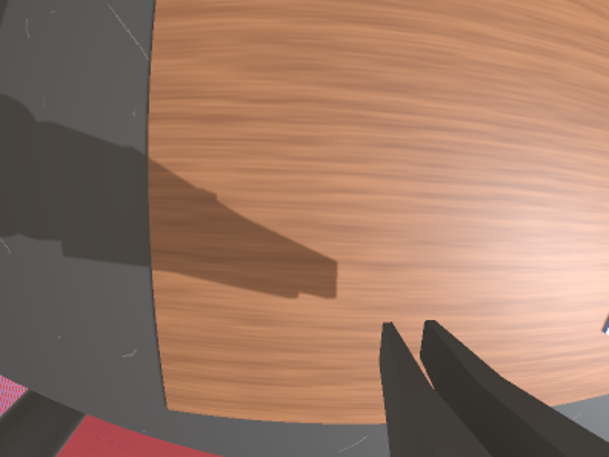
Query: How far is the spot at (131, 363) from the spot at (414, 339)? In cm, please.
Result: roughly 13.3 centimeters
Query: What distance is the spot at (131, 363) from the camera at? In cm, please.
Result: roughly 16.6 centimeters
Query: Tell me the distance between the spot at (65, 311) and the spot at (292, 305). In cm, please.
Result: roughly 11.2 centimeters
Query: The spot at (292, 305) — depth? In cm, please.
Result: roughly 15.6 centimeters
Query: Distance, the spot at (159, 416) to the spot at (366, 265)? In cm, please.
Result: roughly 13.1 centimeters
